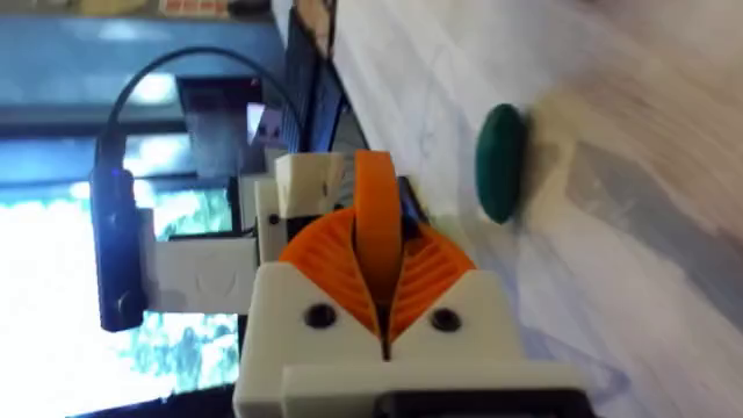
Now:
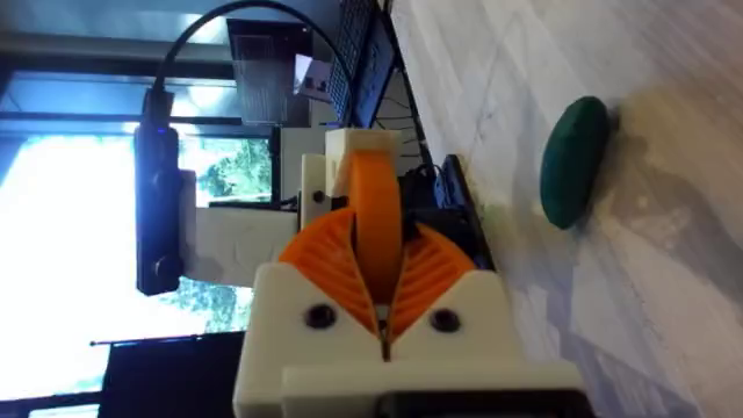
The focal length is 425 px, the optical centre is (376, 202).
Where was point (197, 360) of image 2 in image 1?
out of view
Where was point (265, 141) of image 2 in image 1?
[223, 191]
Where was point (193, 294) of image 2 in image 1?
[155, 358]
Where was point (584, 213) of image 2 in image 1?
[517, 207]
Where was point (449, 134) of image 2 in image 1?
[398, 157]
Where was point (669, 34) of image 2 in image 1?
[558, 46]
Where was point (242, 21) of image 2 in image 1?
[191, 78]
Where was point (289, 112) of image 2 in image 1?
[245, 160]
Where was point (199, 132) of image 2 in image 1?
[152, 188]
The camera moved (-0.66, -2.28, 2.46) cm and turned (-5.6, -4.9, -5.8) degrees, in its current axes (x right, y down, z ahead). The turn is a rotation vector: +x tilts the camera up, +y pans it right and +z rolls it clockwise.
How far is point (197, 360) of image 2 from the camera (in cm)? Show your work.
Same point in image 1: out of view, so can't triangulate
Depth by eye ≈ 184.0 cm
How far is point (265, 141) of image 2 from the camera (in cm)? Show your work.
Same point in image 1: (223, 191)
Lens distortion: small
Without the rotation = (223, 191) rotated by (5.6, 4.9, 5.8) degrees = (266, 137)
Shift in y = 137 - 141 = -4 px, too small to triangulate
Depth by eye ≈ 308.9 cm
